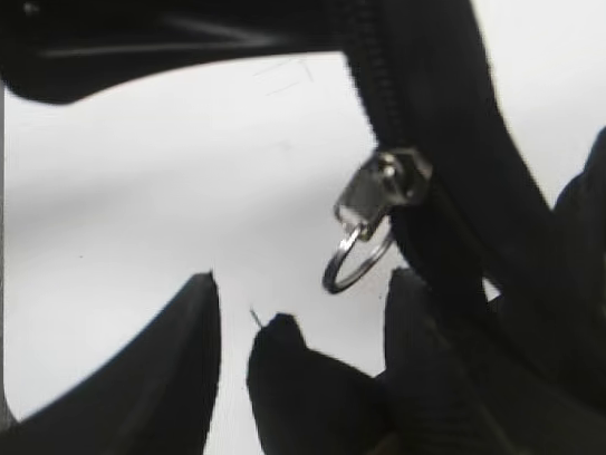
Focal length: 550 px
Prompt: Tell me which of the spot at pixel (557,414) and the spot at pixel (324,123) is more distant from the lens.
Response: The spot at pixel (324,123).

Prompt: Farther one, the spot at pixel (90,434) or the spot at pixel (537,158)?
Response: The spot at pixel (537,158).

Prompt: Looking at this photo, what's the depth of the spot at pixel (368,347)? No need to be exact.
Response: Approximately 30 centimetres.

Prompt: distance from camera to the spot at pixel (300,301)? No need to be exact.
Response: Approximately 32 centimetres.

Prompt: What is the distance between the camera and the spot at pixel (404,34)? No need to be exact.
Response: Approximately 8 centimetres.

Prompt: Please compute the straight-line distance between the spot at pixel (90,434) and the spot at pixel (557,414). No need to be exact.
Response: Approximately 6 centimetres.

